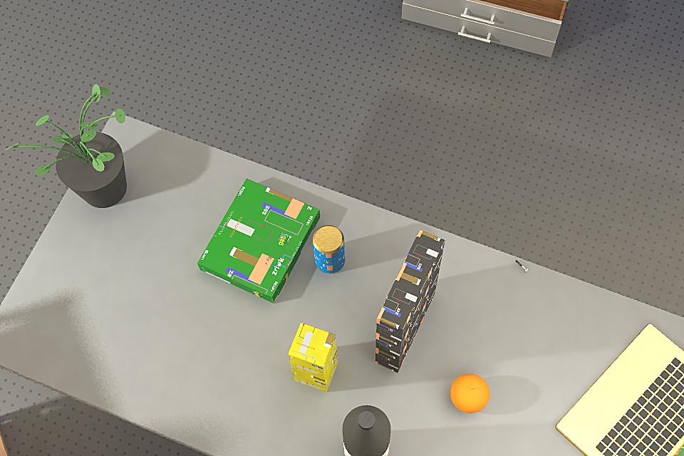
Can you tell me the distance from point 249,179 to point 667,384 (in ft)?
3.266

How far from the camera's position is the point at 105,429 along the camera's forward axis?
263.2 cm

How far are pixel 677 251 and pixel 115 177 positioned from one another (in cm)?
166.4

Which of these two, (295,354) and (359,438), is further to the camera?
(295,354)

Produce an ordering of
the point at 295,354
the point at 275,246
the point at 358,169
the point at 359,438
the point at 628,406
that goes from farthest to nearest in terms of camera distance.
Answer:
the point at 358,169 → the point at 275,246 → the point at 628,406 → the point at 295,354 → the point at 359,438

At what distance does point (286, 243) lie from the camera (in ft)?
6.843

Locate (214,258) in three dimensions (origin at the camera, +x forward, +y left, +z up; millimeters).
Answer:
(2075, 276, -67)

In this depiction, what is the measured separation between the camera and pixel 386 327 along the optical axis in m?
1.766

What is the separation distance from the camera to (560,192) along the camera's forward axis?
9.491ft

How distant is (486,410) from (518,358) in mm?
130

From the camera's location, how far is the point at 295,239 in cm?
209.0

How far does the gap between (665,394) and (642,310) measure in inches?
7.39

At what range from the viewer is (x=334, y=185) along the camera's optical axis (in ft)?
9.579

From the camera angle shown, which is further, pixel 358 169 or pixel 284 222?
pixel 358 169

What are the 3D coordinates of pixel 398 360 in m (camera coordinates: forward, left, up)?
(1.918, -0.114, -0.265)

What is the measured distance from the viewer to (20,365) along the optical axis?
203.0 cm

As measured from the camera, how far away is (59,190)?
2934 mm
